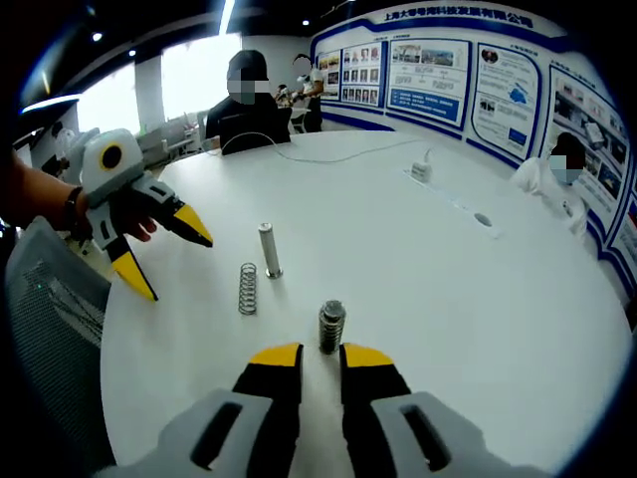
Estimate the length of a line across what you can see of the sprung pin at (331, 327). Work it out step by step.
True span ≈ 1.5 cm
Edge pixels: (318, 327), (343, 327)
Apparent span = 343 - 318 = 25 px
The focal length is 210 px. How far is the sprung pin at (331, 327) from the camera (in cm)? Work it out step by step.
Distance from the camera = focal length × true span / apparent span = 210 × 1.5 / 25 = 12.6 cm
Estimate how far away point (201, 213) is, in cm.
29.5
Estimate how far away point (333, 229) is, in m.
0.27
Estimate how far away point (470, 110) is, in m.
1.33
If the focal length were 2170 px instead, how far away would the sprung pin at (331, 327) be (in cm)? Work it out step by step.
Distance from the camera = focal length × true span / apparent span = 2170 × 1.5 / 25 = 130.2 cm
